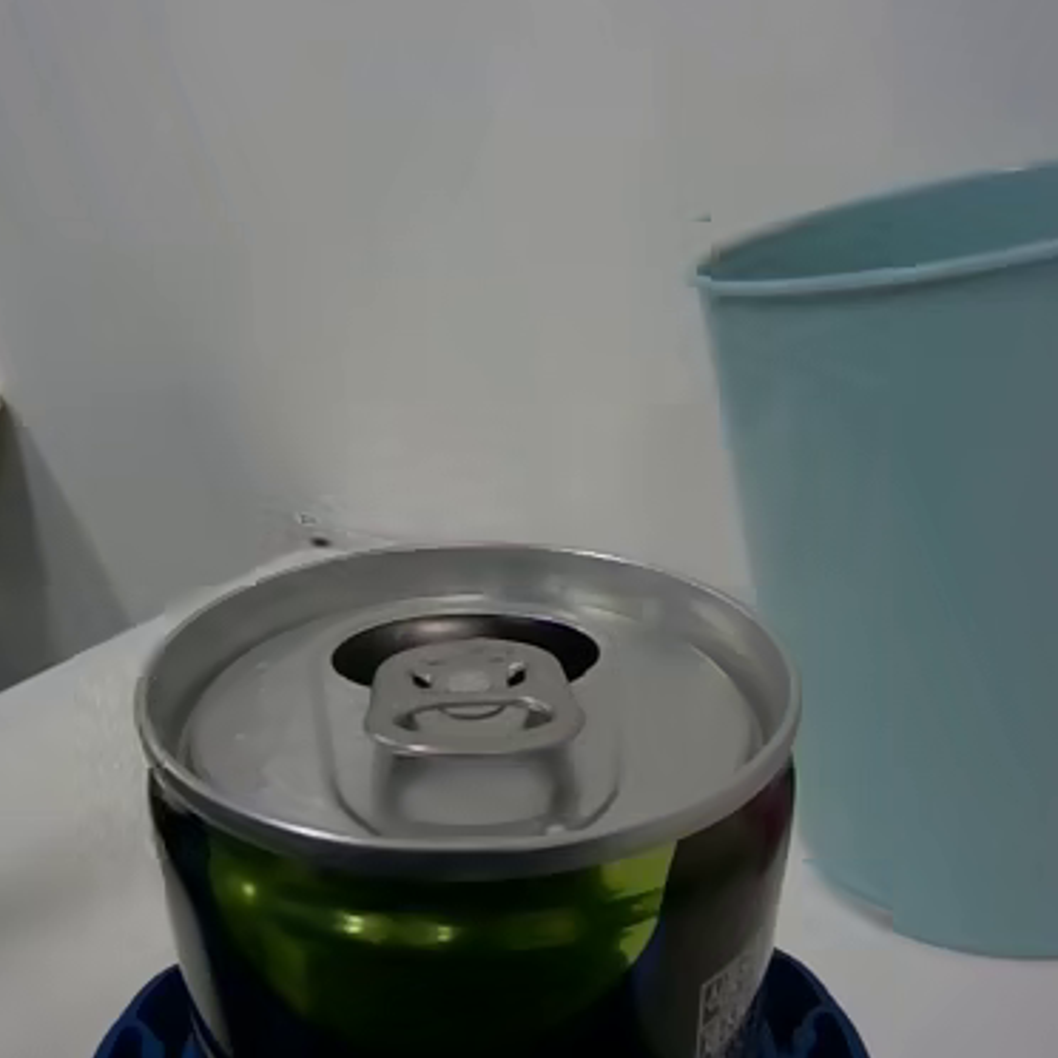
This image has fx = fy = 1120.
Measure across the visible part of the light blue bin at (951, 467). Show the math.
Real size ≈ 26.0 cm
Edges: (931, 189), (931, 939)
Size in the image = 939 - 189 = 750 px
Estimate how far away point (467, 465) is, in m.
0.73
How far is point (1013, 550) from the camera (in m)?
0.29
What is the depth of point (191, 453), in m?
1.07
